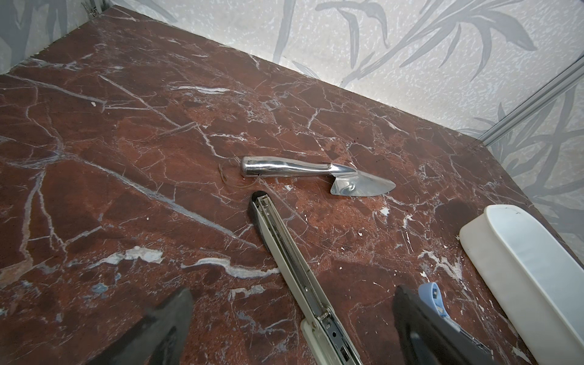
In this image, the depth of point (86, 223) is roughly 19.5 centimeters.
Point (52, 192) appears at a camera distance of 20.0 centimeters.
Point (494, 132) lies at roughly 73.9 centimeters from the camera.
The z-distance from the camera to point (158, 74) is 34.9 centimeters.
